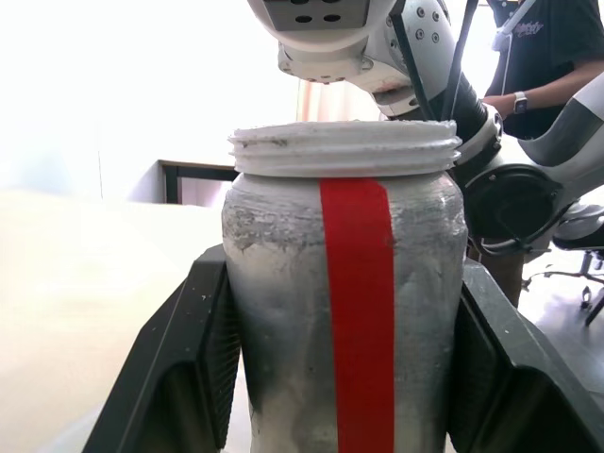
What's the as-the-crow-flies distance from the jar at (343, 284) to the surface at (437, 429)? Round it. ~4 cm.
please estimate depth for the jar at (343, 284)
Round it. ~6 cm.
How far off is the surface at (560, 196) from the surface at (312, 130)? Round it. ~28 cm.
